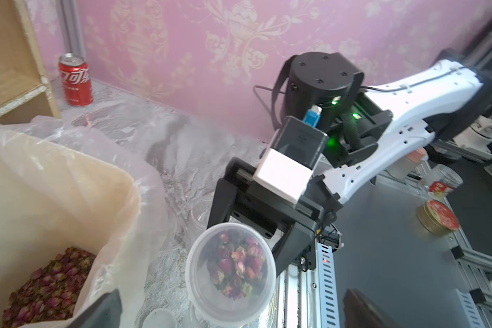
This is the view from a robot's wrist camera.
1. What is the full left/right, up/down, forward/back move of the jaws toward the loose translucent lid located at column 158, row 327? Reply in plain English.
12.3 cm to the left, 31.5 cm down and 17.9 cm forward, relative to the hand.
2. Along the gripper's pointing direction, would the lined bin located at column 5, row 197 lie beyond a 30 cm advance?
no
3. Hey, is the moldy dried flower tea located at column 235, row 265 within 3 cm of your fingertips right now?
no
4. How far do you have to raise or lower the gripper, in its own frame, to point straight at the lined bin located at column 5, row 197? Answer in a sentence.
The up/down move of the end effector in its own frame that lines it up with the lined bin located at column 5, row 197 is 7.6 cm down.
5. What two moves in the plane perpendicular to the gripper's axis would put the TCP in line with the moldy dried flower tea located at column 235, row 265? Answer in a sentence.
To center the moldy dried flower tea located at column 235, row 265 on the tool axis, the gripper moves 0.2 cm to the right and 3.2 cm down.
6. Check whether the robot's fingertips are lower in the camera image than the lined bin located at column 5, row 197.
Yes.
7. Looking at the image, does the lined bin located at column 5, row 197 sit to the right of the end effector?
no
